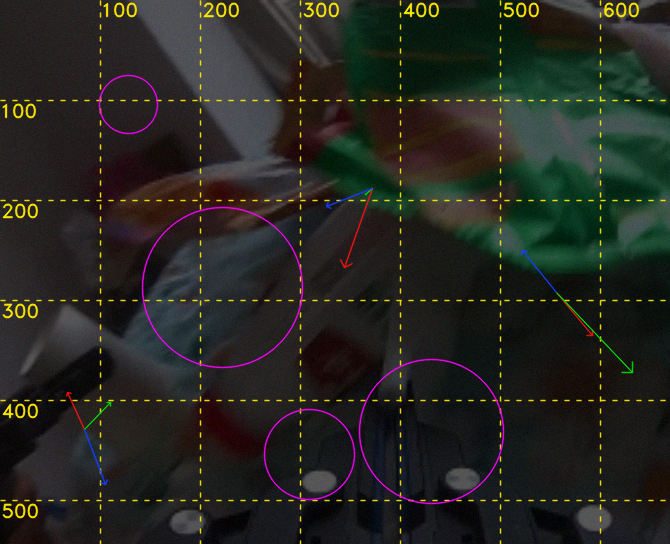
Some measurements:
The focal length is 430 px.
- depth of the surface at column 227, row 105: 116.1 centimeters.
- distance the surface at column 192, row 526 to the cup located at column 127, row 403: 19.0 centimeters.
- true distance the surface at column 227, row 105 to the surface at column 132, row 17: 40.4 centimeters.
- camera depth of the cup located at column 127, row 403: 22.3 centimeters.
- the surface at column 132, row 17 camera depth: 89.4 centimeters.
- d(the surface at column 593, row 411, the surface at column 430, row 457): 10.3 centimeters.
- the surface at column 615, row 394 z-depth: 14.0 centimeters.
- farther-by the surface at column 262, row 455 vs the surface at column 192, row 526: 15.5 centimeters.
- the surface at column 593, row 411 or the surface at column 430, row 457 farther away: The surface at column 593, row 411.
